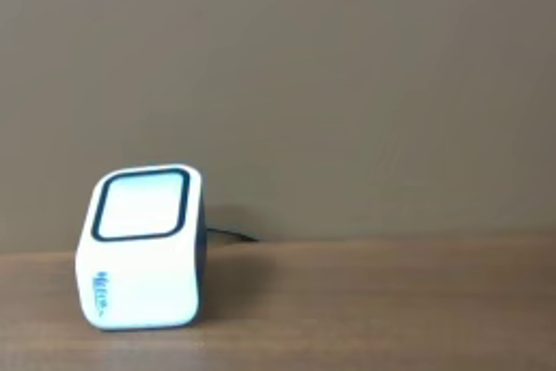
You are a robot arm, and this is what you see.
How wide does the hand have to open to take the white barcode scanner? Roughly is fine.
93 mm

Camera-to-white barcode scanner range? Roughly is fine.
503 mm

